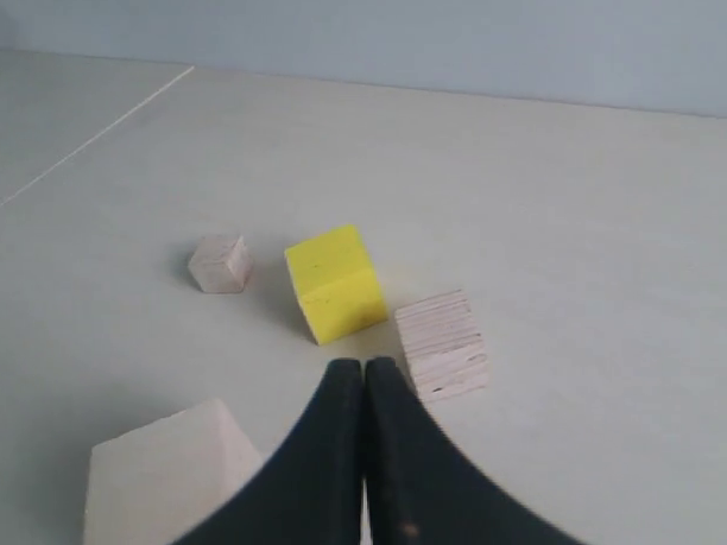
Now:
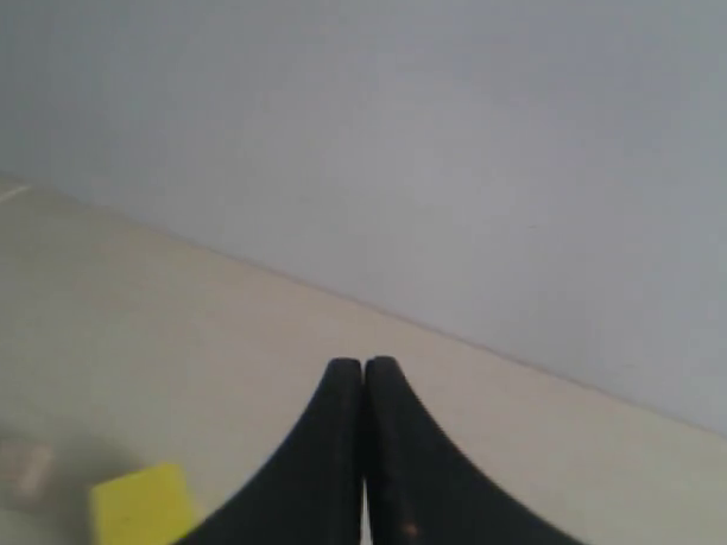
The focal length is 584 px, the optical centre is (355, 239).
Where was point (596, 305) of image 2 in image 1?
out of view
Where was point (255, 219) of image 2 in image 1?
[390, 33]
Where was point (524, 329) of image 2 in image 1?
[696, 75]
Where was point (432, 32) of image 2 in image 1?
out of view
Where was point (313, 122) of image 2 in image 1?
out of view
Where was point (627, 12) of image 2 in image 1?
out of view
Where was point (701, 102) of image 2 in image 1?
out of view
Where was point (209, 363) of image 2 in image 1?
[368, 168]
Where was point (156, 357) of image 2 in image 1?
[320, 171]
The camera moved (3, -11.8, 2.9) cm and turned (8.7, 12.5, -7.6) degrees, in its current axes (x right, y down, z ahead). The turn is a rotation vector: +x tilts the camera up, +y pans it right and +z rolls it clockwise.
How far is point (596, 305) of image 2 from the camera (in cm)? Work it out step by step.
Same point in image 1: out of view, so can't triangulate
Estimated depth: about 52.9 cm
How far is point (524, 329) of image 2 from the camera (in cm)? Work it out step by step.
Same point in image 1: (696, 75)
Lens distortion: small
With the camera's turn undone = (696, 75) rotated by (-8.7, -12.5, 7.6) degrees = (547, 211)
Shift in y = 211 - 329 = -118 px
Pixels from centre = 211 - 239 = -28 px
Depth = (focal length * move down - pixels from centre * move ahead) / shift = (584 * (-11.8) - (-28) * 2.9) / (-118) = (-6891.2 - (-81.2)) / (-118) = -6810 / (-118) = 57.7 cm
